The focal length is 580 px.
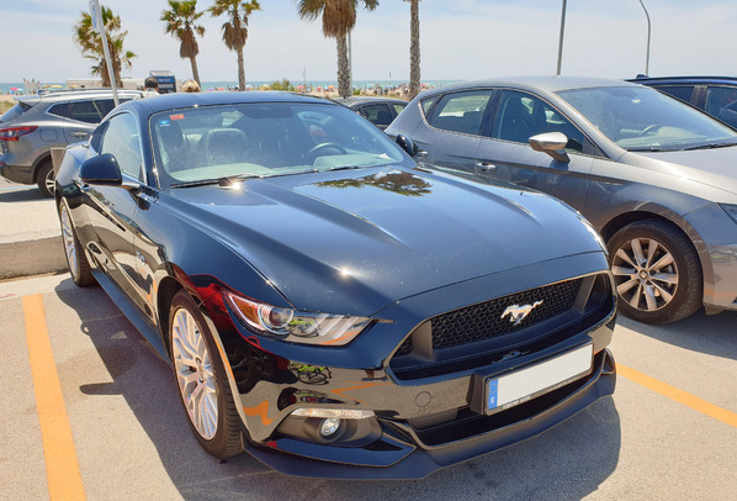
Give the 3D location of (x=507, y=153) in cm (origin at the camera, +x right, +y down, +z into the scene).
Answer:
(110, -77, 457)

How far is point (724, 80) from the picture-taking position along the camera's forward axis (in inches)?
233

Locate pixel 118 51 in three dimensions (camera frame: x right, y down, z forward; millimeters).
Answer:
(-14249, -11368, 33055)

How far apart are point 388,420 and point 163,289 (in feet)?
4.06

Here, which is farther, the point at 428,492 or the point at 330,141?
the point at 330,141

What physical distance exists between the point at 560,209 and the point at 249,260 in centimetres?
148

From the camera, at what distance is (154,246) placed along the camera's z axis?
103 inches

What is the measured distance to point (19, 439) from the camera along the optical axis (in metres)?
2.63

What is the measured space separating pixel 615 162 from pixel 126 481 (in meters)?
3.42

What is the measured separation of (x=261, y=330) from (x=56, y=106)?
8736 mm

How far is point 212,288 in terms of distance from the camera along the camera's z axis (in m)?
2.10

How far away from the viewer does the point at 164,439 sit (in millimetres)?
2584

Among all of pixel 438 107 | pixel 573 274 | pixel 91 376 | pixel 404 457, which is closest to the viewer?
pixel 404 457

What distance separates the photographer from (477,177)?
3.22 metres

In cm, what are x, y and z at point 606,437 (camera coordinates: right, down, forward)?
(104, 81, 249)

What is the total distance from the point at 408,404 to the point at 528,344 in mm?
538

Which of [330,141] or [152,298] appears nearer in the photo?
[152,298]

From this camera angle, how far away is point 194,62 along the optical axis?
124 ft

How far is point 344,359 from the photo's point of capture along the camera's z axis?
6.03 ft

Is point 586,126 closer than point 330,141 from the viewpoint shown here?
No

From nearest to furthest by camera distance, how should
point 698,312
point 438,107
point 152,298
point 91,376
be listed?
point 152,298 < point 91,376 < point 698,312 < point 438,107

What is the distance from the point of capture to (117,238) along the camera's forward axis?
3250 millimetres

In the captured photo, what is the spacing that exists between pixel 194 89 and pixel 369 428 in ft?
20.3
